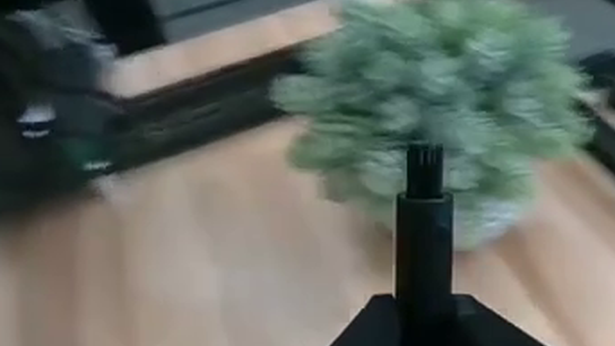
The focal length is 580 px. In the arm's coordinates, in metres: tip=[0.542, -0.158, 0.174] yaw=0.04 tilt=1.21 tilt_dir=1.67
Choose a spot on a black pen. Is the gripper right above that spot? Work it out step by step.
Black pen: pixel (422, 233)
Going straight down, the gripper lands at: (430, 313)
Gap right in the image ≈ 0.000 m
Gap up in the image ≈ 0.003 m
Image right, in the arm's axes = (cos(yaw), sin(yaw)) = (cos(0.04), sin(0.04)) = (0.999, 0.040)
Image up, in the arm's axes = (-sin(yaw), cos(yaw)) = (-0.040, 0.999)
Move = gap right × image right + gap up × image up = 0.000 × (0.999, 0.040) + 0.003 × (-0.040, 0.999) = (0.000, 0.003) m
New position = tip + move = (0.542, -0.158) + (0.000, 0.003) = (0.542, -0.155) m
Distance to move = √(0.000² + 0.003²) = 0.003 m
Lined up (within 0.02 m)? 0.003 < 0.02, so yes
